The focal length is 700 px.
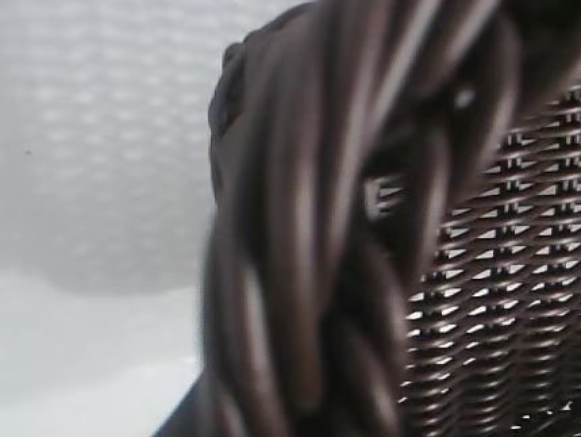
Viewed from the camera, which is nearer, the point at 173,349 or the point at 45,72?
the point at 45,72

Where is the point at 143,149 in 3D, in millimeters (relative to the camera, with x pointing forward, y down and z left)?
(230, -23, 48)

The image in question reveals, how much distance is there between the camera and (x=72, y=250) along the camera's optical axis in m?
0.23

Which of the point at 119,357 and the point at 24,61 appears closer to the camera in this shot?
the point at 24,61

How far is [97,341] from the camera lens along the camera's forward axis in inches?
9.36

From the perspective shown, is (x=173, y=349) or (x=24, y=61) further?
(x=173, y=349)

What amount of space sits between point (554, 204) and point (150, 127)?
0.421ft

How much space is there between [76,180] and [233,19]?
2.91 inches

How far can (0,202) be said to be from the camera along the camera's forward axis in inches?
8.47

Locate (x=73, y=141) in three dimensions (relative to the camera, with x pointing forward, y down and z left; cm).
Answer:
(22.0, -2.4, 6.8)

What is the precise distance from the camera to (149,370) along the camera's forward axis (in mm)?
248

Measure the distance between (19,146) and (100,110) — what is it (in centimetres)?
2.7

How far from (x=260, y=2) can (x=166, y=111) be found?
0.05 meters

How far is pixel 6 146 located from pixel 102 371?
0.270 feet

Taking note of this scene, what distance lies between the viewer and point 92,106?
0.22m

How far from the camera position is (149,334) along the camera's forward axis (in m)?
0.24

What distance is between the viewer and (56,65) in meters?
0.21

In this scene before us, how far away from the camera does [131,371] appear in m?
0.24

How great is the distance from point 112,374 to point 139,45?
112 millimetres

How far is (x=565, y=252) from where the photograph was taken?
0.21 m

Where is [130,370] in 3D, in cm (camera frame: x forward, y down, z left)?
(24.5, 5.3, 5.6)
